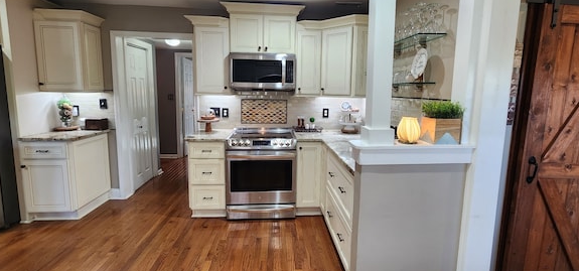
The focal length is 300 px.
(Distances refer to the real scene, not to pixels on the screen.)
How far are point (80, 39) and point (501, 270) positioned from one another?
4243 mm

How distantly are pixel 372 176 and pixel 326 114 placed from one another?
214 centimetres

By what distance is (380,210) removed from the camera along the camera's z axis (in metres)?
1.67

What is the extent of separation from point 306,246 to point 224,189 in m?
1.06

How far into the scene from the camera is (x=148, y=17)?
3.49 m

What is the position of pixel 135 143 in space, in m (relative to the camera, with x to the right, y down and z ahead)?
(-2.04, 0.10, 3.98)

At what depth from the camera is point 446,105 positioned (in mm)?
1628

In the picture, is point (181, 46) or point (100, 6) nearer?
point (100, 6)

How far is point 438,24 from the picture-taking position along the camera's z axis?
2095 millimetres

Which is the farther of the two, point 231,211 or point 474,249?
point 231,211

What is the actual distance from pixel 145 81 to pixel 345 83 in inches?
112

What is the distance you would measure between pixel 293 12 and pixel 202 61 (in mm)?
1128

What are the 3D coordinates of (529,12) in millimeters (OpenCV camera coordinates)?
(1316, -674, 1570)

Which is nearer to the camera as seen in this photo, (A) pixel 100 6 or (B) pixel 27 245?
(B) pixel 27 245

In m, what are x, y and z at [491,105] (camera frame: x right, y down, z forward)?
(1.09, -0.16, 1.55)

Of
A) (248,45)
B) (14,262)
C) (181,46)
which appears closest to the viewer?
(14,262)

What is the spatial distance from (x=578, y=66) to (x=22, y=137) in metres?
4.46

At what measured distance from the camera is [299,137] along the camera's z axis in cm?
315

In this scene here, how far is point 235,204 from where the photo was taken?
3.15 m

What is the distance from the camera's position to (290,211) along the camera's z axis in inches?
125

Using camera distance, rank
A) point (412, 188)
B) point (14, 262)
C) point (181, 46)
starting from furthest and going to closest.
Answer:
point (181, 46)
point (14, 262)
point (412, 188)

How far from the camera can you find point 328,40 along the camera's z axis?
128 inches

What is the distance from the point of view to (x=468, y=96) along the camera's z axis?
1.60 metres
